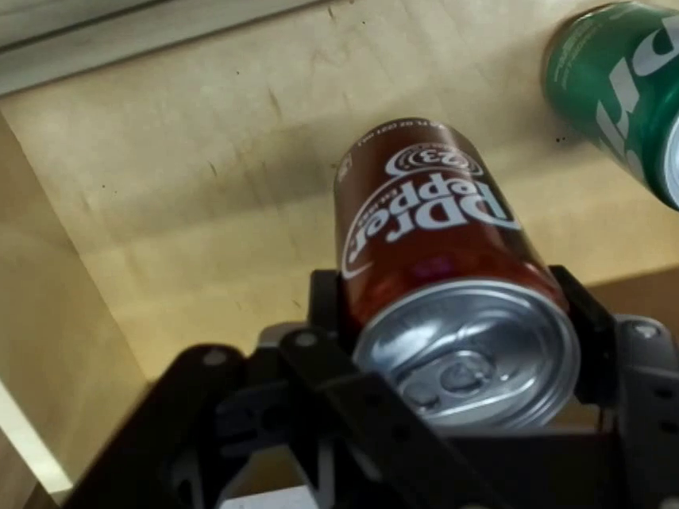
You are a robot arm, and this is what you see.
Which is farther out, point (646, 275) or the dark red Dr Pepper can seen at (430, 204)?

point (646, 275)

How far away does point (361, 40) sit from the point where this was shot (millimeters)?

252 mm

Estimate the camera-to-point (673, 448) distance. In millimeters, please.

86 mm

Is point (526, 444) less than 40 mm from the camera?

no

